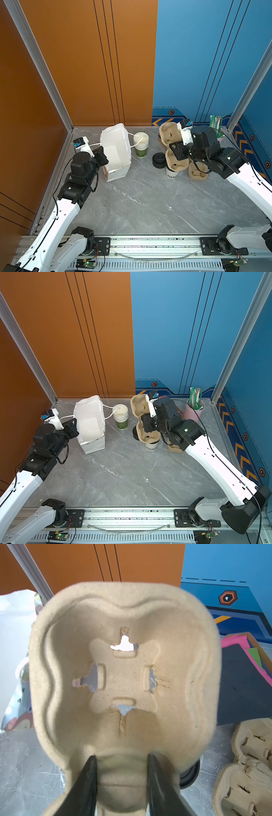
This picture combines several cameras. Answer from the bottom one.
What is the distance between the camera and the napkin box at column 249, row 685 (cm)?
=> 38.9 cm.
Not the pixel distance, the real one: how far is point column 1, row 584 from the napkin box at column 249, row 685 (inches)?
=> 34.2 in.
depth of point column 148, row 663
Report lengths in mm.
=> 127 mm.
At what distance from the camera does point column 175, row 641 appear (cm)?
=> 9.7 cm.
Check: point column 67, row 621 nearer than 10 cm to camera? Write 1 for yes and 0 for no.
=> 1
